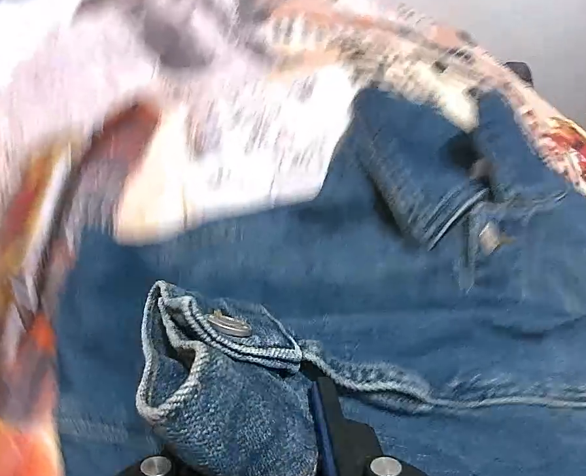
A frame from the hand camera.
What's the distance between the spot at 358,0 and the denim jacket @ 499,340 in inches? Use a full sentence.
Answer: The distance of the spot at 358,0 from the denim jacket @ 499,340 is about 21 inches.
So how far away from us is the spot at 442,240 in this picture in inches? Use a full sentence.
Answer: The photo places the spot at 442,240 at a depth of 9 inches.
How far would I have to move to get from the spot at 90,178 to the spot at 77,148 in a straight line in inches? Use a full sentence.
Answer: The real-world distance between the spot at 90,178 and the spot at 77,148 is approximately 1 inch.
how far away is the denim jacket @ 499,340 from the camera in this shot
Answer in inches. Use a full sentence.
Answer: The camera is separated from the denim jacket @ 499,340 by 8 inches.
Next: the spot at 101,282 or the spot at 90,178, which is closer to the camera? Use a full sentence.
Answer: In the comparison between the spot at 101,282 and the spot at 90,178, the closer to the camera is the spot at 101,282.
what is distance of the spot at 45,408 to the camera
Answer in inches. Use a full sentence.
Answer: The camera is separated from the spot at 45,408 by 7 inches.
which is nearer, the spot at 77,148 or the spot at 358,0
Use a full sentence.
Answer: Comparing how far the spot at 77,148 and the spot at 358,0 are from the camera, the nearer is the spot at 77,148.
Estimate how far the spot at 476,177 lies from the spot at 45,408 in the physical scene. Answer in inches. Reply in plain English.
Answer: Straight-line distance, the spot at 45,408 to the spot at 476,177: 11 inches.
